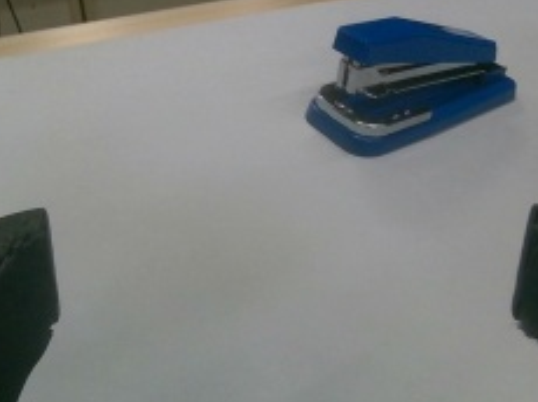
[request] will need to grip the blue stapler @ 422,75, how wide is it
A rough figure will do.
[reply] 0.07 m.
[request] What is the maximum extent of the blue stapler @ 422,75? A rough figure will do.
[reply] 0.11 m.
